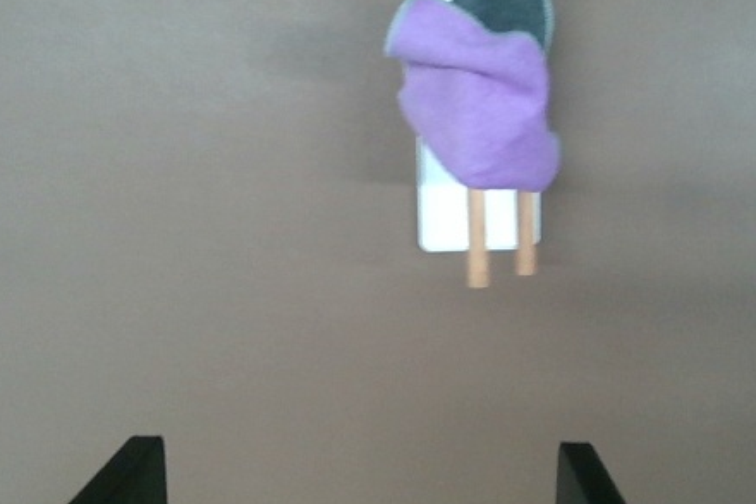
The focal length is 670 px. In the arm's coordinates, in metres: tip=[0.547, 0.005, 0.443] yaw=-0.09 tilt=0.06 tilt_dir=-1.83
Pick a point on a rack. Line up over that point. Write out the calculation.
Rack: pixel (442, 226)
Going straight down, the gripper lands at: (400, 222)
Offset right in the picture ≈ 0.038 m
Offset up in the picture ≈ -0.003 m
Picture right, in the arm's axes = (cos(yaw), sin(yaw)) = (cos(-0.09), sin(-0.09)) = (0.996, -0.090)
Picture up, in the arm's axes = (-sin(yaw), cos(yaw)) = (0.090, 0.996)
Move = offset right × picture right + offset up × picture up = 0.038 × (0.996, -0.090) + (-0.003) × (0.090, 0.996) = (0.038, -0.006) m
Target = tip + move = (0.547, 0.005) + (0.038, -0.006) = (0.585, -0.001) m
Distance to move = √(0.038² + (-0.006)²) = 0.038 m
Already lined up (within 0.02 m)? 0.038 ≥ 0.02, so no
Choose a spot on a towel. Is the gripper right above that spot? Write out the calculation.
Towel: pixel (483, 109)
Going straight down, the gripper lands at: (400, 222)
Offset right in the picture ≈ 0.061 m
Offset up in the picture ≈ 0.098 m
Picture right, in the arm's axes = (cos(yaw), sin(yaw)) = (cos(-0.09), sin(-0.09)) = (0.996, -0.090)
Picture up, in the arm's axes = (-sin(yaw), cos(yaw)) = (0.090, 0.996)
Move = offset right × picture right + offset up × picture up = 0.061 × (0.996, -0.090) + 0.098 × (0.090, 0.996) = (0.070, 0.092) m
Target = tip + move = (0.547, 0.005) + (0.070, 0.092) = (0.617, 0.097) m
Distance to move = √(0.070² + 0.092²) = 0.116 m
Lined up (within 0.02 m)? 0.116 ≥ 0.02, so no
